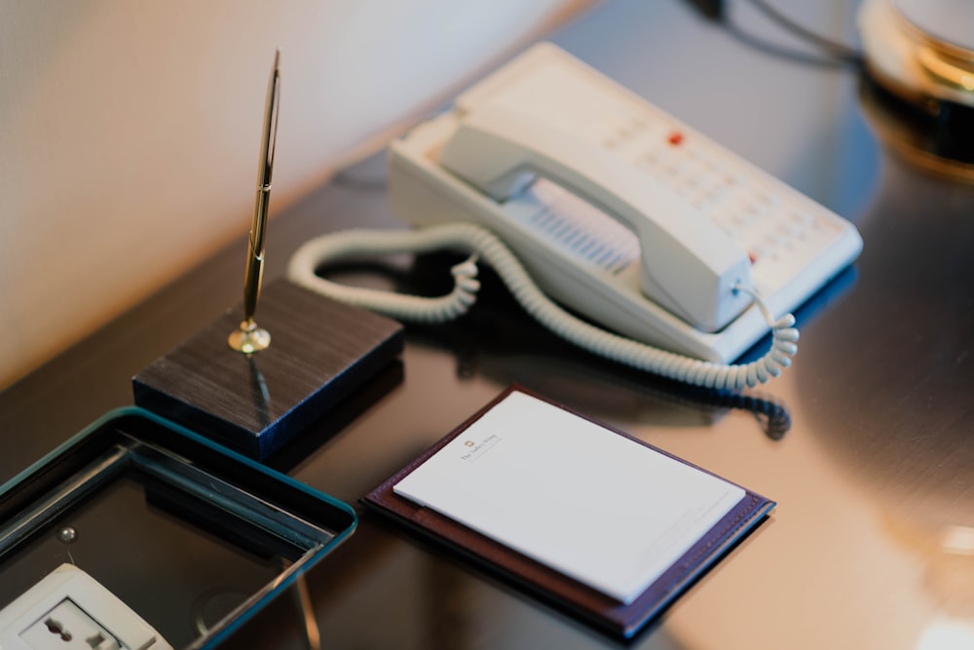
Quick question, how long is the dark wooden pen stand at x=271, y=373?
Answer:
around 13.2 centimeters
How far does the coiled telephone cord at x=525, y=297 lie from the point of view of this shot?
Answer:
around 96.8 centimeters
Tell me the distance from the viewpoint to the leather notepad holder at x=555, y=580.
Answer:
around 81.2 centimeters
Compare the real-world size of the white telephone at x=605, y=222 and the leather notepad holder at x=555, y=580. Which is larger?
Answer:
the white telephone
